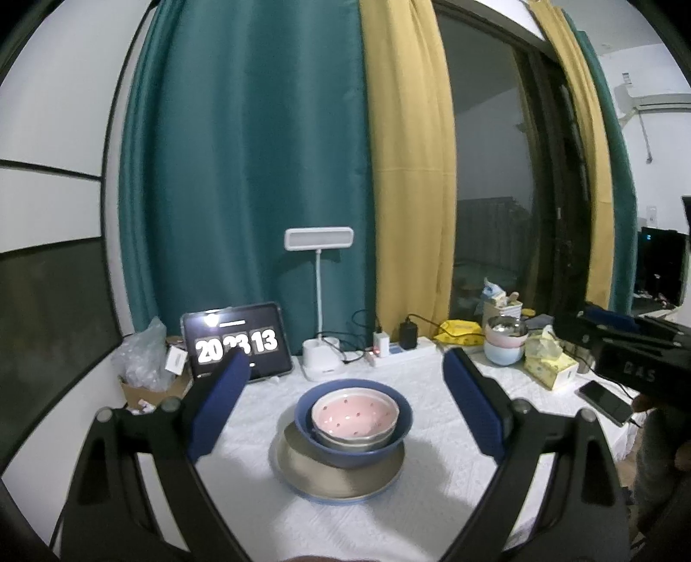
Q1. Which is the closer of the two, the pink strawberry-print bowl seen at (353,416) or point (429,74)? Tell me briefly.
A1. The pink strawberry-print bowl seen at (353,416), I think.

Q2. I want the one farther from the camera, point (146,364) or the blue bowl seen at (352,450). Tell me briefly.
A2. That would be point (146,364).

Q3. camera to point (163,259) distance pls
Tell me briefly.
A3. Its depth is about 54.6 centimeters.

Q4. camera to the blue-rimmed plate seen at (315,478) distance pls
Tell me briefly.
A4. The depth is 30.2 centimeters.

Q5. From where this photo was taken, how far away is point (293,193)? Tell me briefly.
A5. Around 60.0 centimeters.

